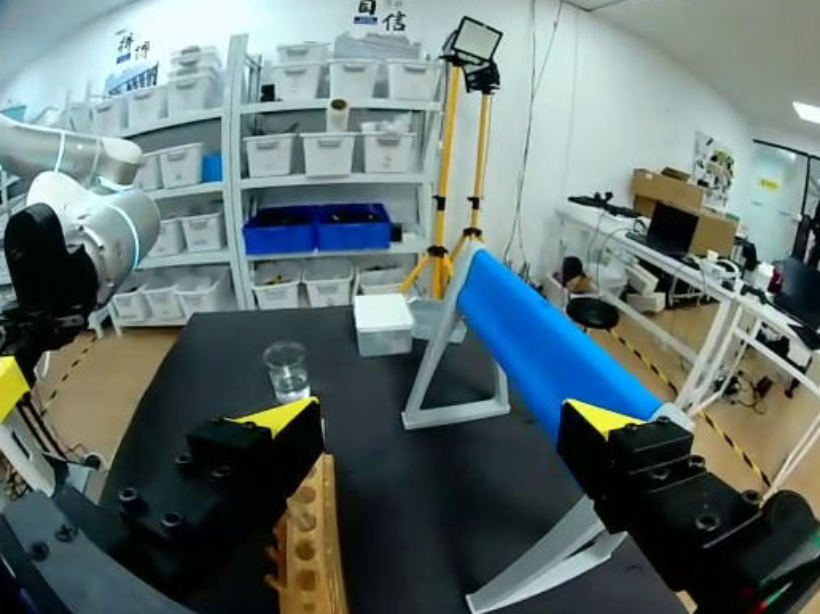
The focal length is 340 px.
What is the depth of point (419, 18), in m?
1.81
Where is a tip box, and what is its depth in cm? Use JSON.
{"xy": [384, 322], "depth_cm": 60.1}
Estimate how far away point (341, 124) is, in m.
1.48
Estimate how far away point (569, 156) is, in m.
2.56
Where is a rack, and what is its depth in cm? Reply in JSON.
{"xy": [311, 552], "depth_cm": 20.7}
